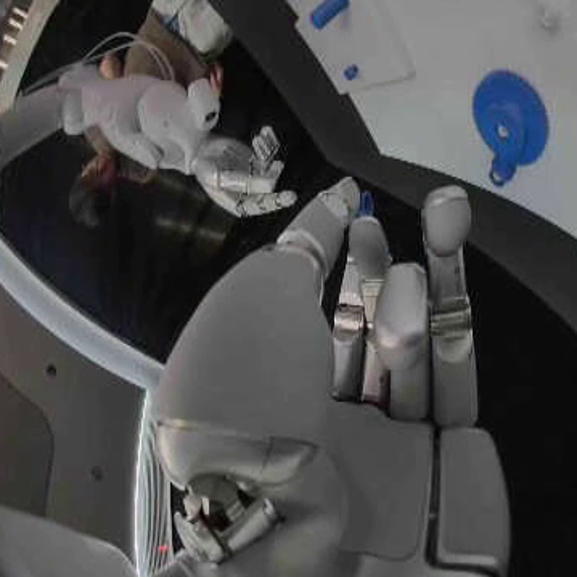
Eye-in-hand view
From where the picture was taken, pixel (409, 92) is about 170 millimeters away.
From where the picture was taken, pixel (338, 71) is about 229 millimeters away.
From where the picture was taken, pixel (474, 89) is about 97 millimeters away.
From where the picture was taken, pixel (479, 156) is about 144 millimeters away.
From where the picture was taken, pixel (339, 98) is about 330 millimeters away.
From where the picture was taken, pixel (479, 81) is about 88 millimeters away.
